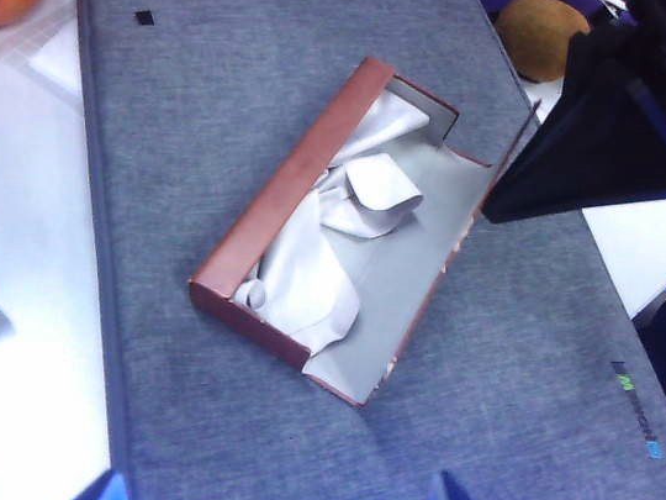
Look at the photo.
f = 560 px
Of the surface at column 6, row 411 and the surface at column 350, row 111, the camera is closer to the surface at column 6, row 411.
The surface at column 167, row 180 and the surface at column 6, row 411 are 4.9 inches apart.
The distance from the camera to the surface at column 262, row 483 comes out to 8.8 inches.
The camera is separated from the surface at column 646, row 122 by 8.4 inches.
Depth comparison of the surface at column 167, row 180 and the surface at column 411, row 31: the farther is the surface at column 411, row 31.
As the crow flies, the surface at column 646, row 122 to the surface at column 411, row 31 is 7.9 inches.
The camera sees the surface at column 58, row 353 at a depth of 9.8 inches.
